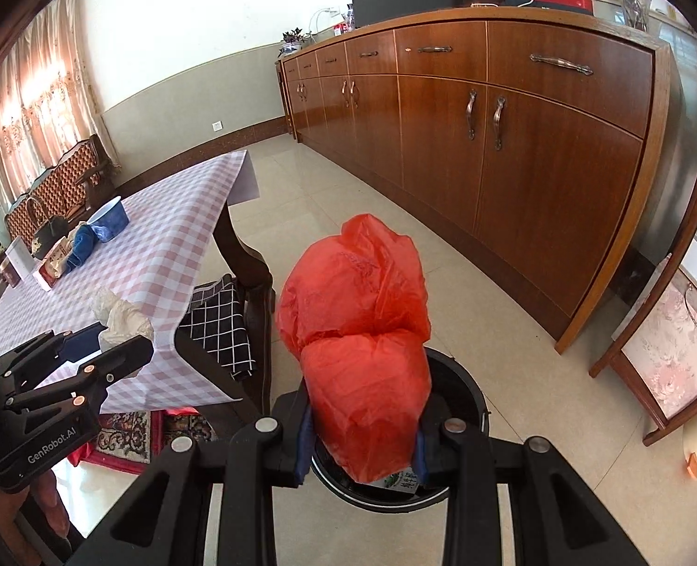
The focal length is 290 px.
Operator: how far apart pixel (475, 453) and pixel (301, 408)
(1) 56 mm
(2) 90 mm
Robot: (1)
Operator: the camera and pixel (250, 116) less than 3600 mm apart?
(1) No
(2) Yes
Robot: (2)
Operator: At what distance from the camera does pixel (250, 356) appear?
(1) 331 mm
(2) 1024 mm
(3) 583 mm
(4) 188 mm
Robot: (3)
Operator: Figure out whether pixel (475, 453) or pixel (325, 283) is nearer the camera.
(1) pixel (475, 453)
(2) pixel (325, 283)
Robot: (1)
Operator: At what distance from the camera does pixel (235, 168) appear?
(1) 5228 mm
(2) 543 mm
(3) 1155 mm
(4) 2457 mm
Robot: (2)
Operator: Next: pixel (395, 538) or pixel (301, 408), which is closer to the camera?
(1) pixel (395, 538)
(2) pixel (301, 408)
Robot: (2)
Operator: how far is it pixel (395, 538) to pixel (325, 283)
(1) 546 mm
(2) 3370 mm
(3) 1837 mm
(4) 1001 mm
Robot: (1)
